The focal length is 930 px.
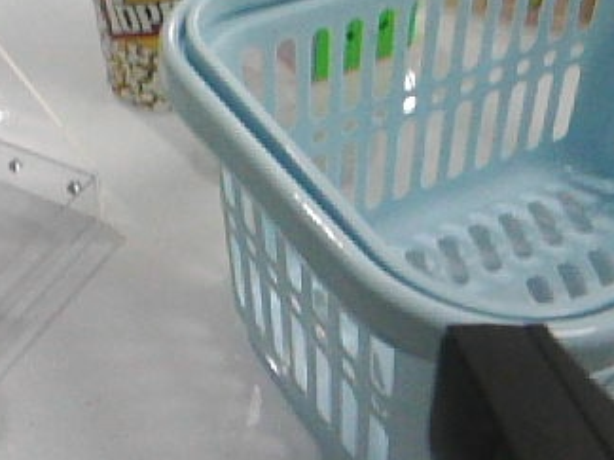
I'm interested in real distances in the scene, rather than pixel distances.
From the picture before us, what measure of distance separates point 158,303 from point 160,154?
12.8 centimetres

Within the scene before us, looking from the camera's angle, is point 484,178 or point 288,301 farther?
point 484,178

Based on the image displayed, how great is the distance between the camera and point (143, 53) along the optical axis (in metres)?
0.592

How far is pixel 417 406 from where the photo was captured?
33.4cm

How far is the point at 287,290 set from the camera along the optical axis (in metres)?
0.398

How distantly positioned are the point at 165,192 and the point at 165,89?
214 millimetres

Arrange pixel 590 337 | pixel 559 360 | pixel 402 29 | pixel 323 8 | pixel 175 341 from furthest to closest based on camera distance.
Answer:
pixel 175 341 > pixel 402 29 > pixel 323 8 > pixel 590 337 > pixel 559 360

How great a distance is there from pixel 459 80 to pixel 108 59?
0.805ft

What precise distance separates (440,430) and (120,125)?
53.5 centimetres

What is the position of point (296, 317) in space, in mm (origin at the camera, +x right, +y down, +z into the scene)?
(-5, 37, 400)

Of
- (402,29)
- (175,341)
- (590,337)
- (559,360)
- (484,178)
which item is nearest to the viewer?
(559,360)

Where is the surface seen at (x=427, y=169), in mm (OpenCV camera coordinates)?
(68, -35, 540)

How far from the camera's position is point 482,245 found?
0.544 meters

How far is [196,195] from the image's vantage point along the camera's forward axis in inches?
22.53

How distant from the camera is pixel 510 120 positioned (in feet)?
1.827

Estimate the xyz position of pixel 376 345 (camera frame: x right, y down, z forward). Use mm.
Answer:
(24, 40, 338)

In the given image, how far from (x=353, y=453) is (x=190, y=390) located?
9.7 centimetres

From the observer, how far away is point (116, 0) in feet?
1.852

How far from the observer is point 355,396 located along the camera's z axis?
379 mm

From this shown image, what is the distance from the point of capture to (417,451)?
0.357 metres

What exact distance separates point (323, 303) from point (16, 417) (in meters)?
0.177

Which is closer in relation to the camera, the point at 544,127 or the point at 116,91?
the point at 544,127

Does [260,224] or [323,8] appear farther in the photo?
[323,8]
